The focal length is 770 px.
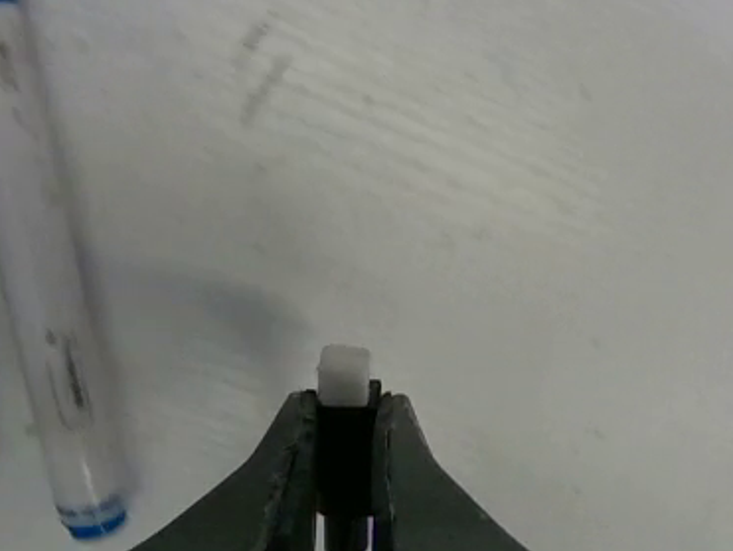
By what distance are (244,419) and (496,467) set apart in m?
0.071

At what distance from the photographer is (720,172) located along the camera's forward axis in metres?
0.204

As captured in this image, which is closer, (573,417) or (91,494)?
(91,494)

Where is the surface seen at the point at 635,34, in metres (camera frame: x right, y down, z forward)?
(0.067, -0.060, 0.187)

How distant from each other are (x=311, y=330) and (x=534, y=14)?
3.61 inches

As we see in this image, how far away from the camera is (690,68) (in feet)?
0.634

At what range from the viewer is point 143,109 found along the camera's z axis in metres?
0.164

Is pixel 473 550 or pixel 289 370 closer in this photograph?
pixel 473 550

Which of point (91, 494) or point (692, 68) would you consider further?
point (692, 68)

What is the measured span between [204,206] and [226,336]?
0.101ft

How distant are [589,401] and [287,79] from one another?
119mm

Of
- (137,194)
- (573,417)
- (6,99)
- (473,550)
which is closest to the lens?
(473,550)

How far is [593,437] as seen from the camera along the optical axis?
0.215 metres

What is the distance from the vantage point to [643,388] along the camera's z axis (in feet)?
0.706

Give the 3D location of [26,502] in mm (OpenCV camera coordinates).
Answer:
(-78, 52, 179)

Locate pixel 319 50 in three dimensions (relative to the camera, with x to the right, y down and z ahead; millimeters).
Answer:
(-10, -49, 169)

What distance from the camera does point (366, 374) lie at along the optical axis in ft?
0.457

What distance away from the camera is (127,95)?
0.532 ft

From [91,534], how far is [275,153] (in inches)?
3.67

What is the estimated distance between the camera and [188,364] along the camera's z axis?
180 mm

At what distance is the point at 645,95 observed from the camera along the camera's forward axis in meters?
0.192

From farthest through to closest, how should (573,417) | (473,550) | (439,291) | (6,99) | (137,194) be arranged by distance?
(573,417) → (439,291) → (137,194) → (6,99) → (473,550)

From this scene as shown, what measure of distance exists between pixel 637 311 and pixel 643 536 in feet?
0.241
